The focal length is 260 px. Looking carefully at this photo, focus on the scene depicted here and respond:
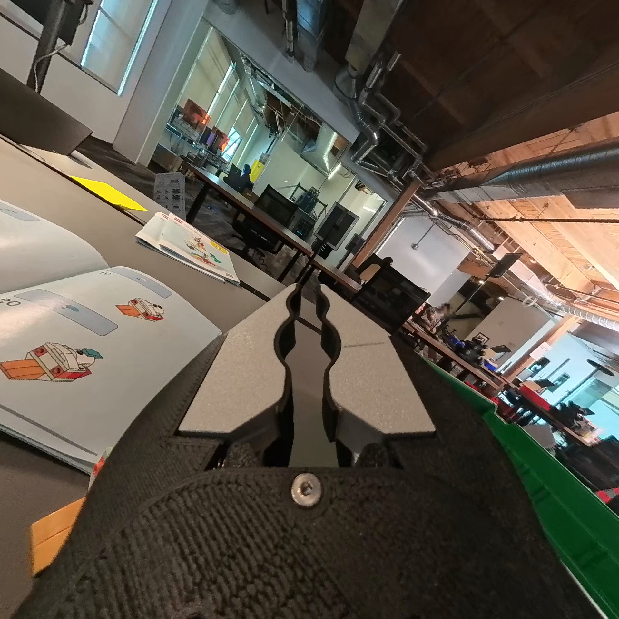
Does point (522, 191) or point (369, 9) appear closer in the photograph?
point (369, 9)

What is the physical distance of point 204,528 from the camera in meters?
0.045

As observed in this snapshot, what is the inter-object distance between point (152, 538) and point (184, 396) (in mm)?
34

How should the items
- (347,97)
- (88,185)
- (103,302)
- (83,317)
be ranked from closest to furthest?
(83,317)
(103,302)
(88,185)
(347,97)

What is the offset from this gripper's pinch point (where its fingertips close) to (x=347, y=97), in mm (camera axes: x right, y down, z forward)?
(585, -3254, 3856)

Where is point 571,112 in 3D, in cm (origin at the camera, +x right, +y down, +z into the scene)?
(222.0, -167.0, 220.4)

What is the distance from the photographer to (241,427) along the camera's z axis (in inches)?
2.57

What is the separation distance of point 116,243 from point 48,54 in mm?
595

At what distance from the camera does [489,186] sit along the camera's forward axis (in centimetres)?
335.0

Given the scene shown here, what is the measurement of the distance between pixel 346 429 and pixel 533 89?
13.914 feet

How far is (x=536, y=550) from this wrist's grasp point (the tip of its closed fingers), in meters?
0.128

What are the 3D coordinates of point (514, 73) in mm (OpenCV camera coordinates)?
(2211, -2548, 2802)

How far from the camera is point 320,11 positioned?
281.1 cm

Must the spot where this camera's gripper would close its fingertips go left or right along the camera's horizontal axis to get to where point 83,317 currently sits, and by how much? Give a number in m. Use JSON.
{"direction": "left", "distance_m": 0.151}

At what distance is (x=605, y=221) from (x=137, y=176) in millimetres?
6014

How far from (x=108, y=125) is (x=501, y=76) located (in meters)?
5.383

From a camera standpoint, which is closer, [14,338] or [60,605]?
[60,605]

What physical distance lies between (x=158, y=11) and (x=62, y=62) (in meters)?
1.668

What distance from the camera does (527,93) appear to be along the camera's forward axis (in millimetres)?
2791

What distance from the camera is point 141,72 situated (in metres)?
3.974

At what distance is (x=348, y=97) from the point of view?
399.8cm

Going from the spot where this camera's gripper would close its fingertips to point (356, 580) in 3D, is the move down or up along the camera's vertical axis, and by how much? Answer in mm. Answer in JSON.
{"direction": "down", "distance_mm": 55}

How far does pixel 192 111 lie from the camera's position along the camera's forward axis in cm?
495.7

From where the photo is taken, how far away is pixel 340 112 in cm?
429.7

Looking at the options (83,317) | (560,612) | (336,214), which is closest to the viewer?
(560,612)

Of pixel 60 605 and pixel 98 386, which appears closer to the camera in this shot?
pixel 60 605

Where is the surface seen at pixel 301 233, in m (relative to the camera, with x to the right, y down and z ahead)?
(-0.155, -1.421, 4.881)
